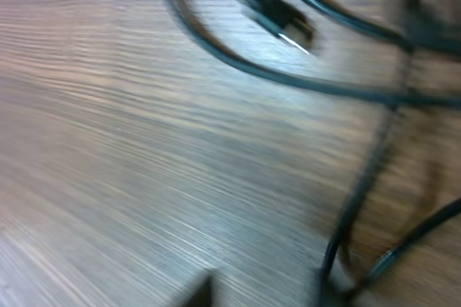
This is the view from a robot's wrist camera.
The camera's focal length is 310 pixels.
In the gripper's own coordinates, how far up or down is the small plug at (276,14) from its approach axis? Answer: 7.6 cm up
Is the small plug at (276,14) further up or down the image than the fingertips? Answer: up
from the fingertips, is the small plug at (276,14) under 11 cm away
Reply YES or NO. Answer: YES
